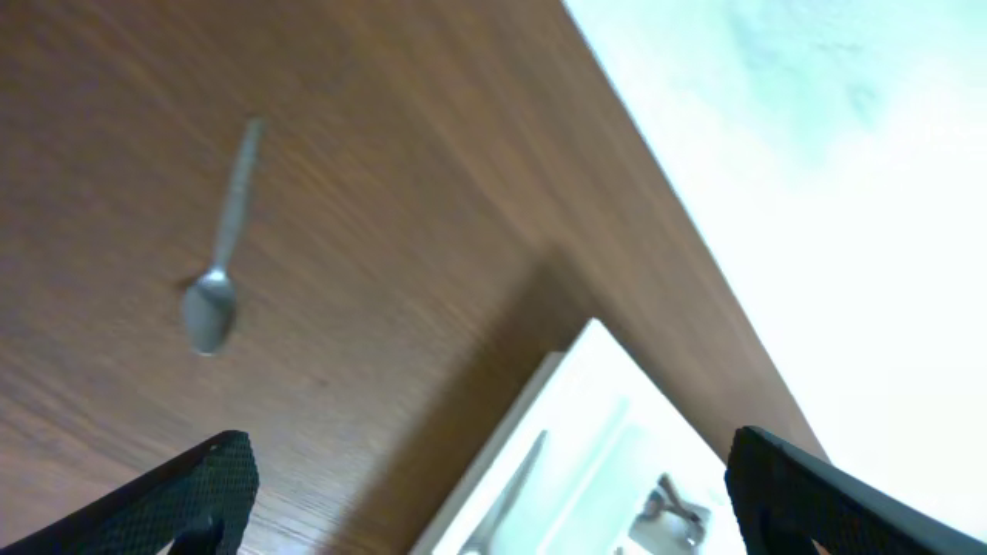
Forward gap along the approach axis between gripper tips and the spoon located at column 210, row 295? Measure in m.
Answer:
Estimated 0.171 metres.
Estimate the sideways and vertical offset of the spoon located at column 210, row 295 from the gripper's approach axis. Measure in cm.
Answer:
It's 15.6 centimetres to the left and 5.7 centimetres down.
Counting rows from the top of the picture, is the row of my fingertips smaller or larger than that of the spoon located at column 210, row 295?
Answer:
The row number is larger for the fingertips.
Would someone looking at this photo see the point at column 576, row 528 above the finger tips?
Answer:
No.
